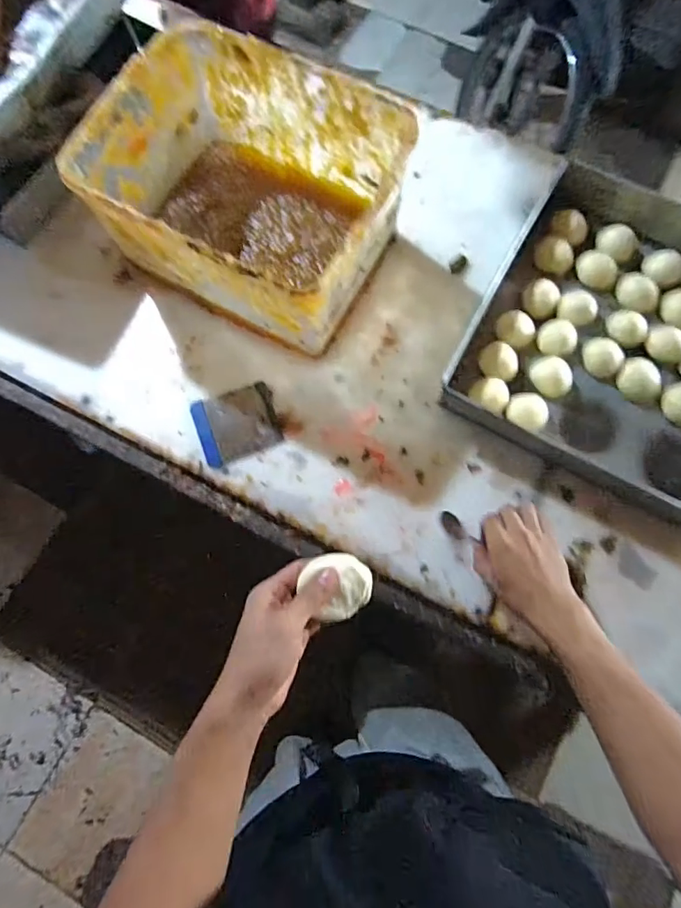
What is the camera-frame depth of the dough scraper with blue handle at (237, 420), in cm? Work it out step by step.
Edges: (198, 438), (277, 414)
Actual size across the view ~ 11.6 cm
Size in the image = sqrt((277 - 198)**2 + (438 - 414)**2) = 83 px
Focal length ~ 500 px
Distance = focal length * actual size / size in the image = 500 * 11.6 / 83 = 69.9 cm
